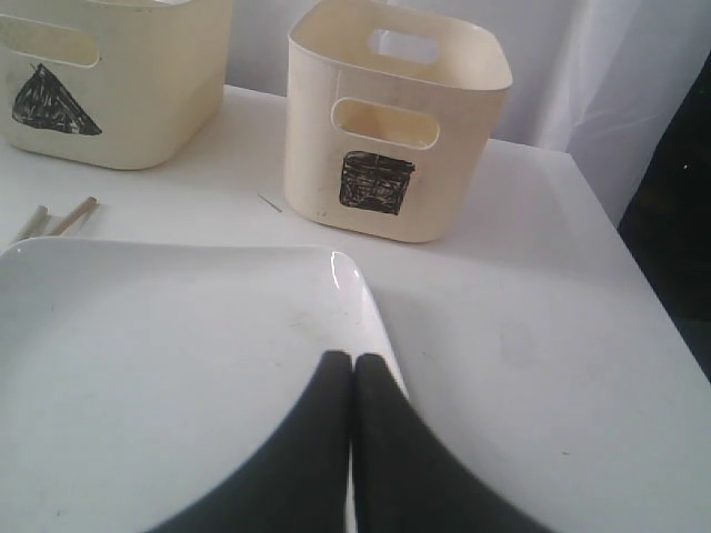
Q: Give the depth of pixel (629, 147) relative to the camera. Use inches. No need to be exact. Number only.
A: 27
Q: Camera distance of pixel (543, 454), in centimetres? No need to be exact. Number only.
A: 30
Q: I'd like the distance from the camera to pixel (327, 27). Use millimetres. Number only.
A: 497
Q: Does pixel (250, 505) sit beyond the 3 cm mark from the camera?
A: yes
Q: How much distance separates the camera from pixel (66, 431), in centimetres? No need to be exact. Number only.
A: 27
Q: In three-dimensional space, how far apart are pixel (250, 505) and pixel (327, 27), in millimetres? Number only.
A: 491
